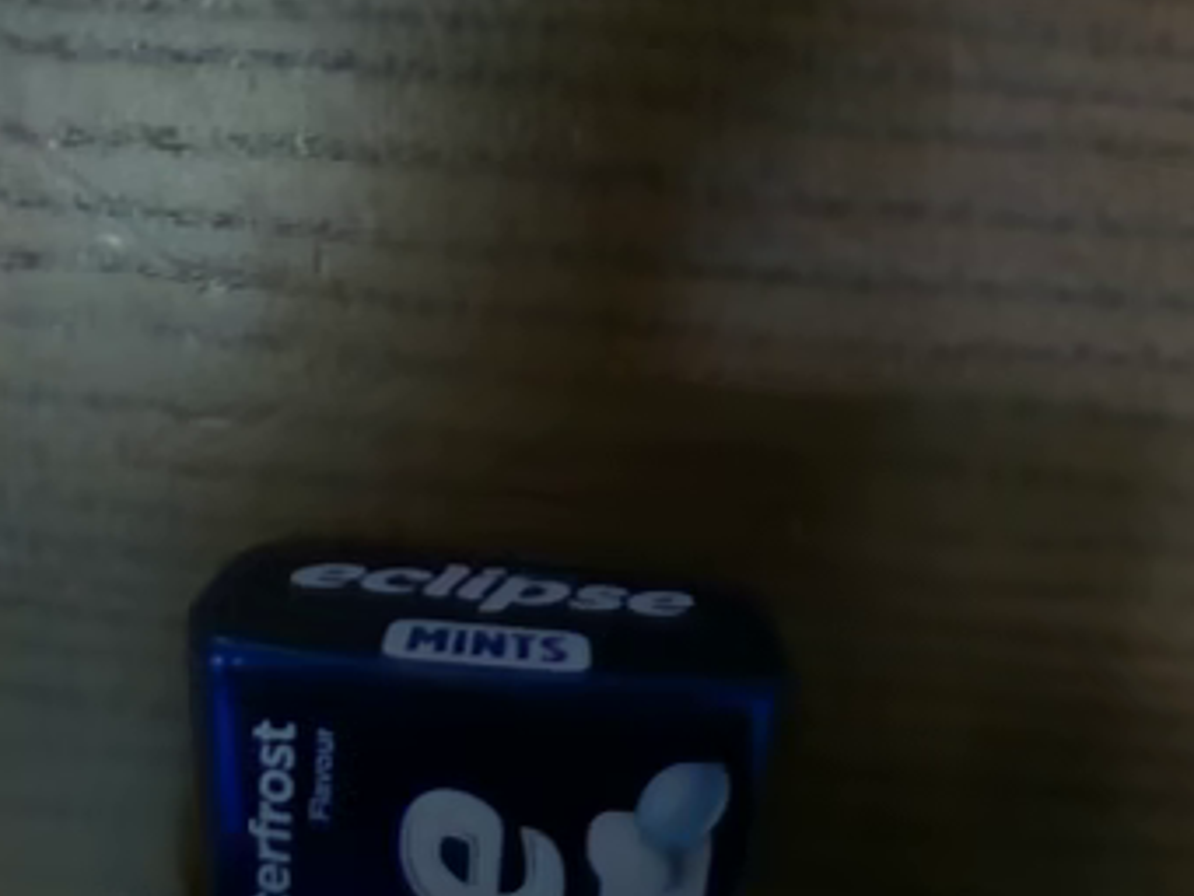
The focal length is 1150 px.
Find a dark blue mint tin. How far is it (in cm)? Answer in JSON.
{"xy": [488, 876], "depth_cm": 7.6}
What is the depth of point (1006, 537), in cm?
9.1
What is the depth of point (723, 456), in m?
0.089
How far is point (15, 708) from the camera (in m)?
0.095
